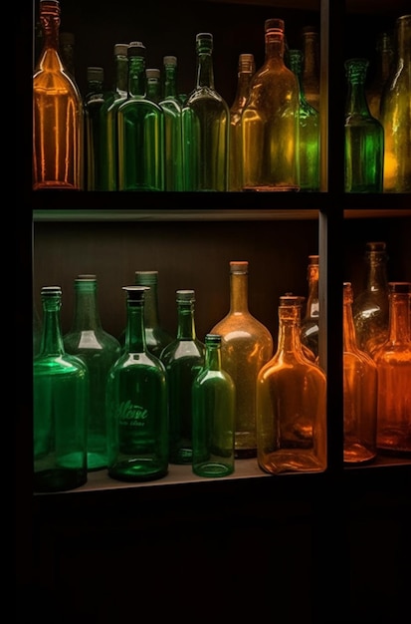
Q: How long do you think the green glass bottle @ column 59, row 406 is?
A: 0.29 meters
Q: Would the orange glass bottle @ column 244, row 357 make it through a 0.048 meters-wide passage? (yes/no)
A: no
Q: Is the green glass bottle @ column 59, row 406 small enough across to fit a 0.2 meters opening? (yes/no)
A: yes
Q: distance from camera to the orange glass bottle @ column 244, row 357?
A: 1.74 meters
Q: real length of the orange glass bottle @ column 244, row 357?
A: 0.31 meters
